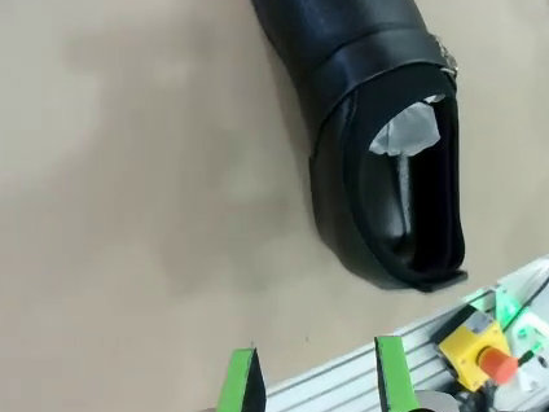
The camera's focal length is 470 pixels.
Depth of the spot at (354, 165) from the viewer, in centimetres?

It's 21.3 centimeters away.

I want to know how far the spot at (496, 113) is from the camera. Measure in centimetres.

Its depth is about 33.8 centimeters.

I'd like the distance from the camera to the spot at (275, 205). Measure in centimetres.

That's 29.5 centimeters.

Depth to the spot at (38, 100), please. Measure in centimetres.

I'd say 23.2 centimeters.

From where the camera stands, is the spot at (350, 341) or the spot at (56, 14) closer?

That's the spot at (56, 14).

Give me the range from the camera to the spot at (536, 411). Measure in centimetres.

The spot at (536, 411) sits about 68.4 centimeters away.

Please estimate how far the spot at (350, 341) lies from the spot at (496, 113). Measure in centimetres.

About 21.3 centimeters.

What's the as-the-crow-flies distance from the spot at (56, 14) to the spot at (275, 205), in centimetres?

Roughly 17.5 centimeters in a straight line.

